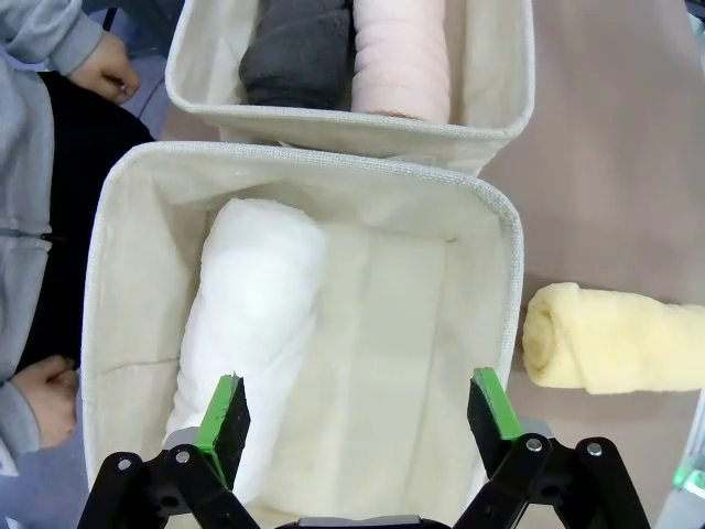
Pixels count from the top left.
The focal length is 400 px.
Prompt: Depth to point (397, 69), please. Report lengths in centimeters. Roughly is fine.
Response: 22 centimeters

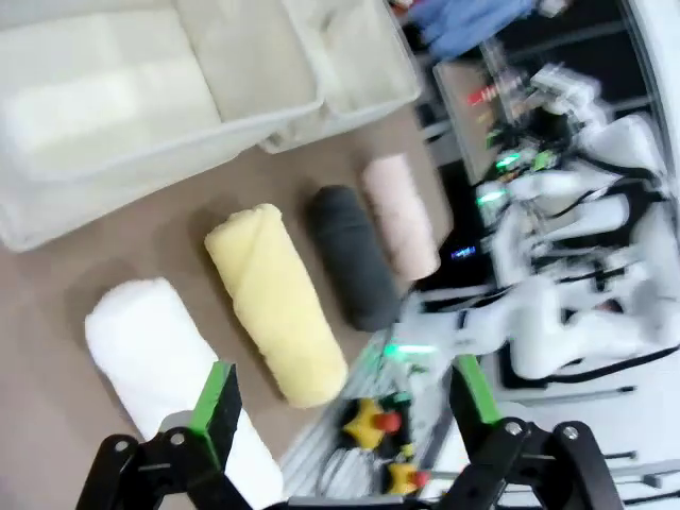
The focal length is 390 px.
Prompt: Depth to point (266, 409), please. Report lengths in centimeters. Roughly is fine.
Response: 40 centimeters

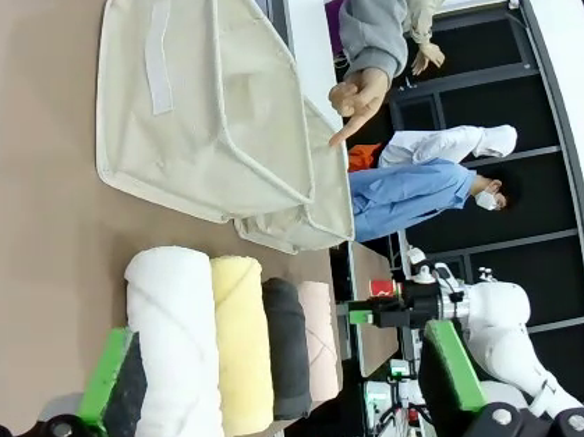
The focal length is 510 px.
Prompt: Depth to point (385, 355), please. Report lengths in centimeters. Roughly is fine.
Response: 246 centimeters

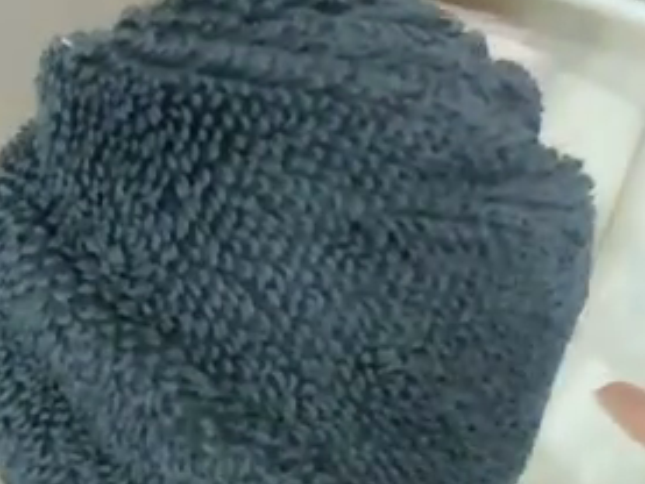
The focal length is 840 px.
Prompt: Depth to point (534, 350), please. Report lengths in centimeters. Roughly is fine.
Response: 9 centimeters

